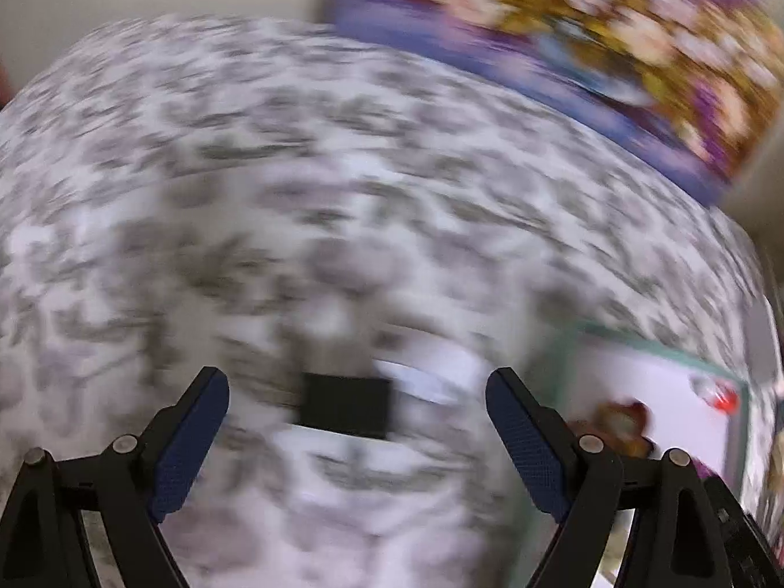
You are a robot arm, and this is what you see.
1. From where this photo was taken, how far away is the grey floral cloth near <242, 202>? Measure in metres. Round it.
~0.24 m
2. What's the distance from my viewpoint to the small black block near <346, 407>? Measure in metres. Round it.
~0.16 m
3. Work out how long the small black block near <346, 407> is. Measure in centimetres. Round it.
~4 cm
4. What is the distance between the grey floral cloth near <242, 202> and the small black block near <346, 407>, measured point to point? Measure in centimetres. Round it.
~16 cm
